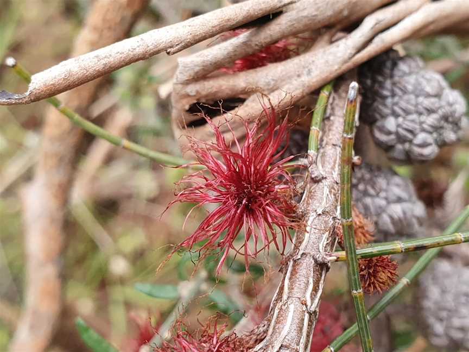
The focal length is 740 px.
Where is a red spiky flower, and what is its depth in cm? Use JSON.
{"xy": [241, 189], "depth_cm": 9.2}
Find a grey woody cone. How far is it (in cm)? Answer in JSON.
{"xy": [409, 107], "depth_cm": 10.1}
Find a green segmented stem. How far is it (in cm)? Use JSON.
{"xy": [96, 127], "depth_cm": 10.8}
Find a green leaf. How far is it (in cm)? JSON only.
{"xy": [158, 290], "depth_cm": 11.9}
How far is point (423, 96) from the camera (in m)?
0.102
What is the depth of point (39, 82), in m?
0.080
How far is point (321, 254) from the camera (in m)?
0.087
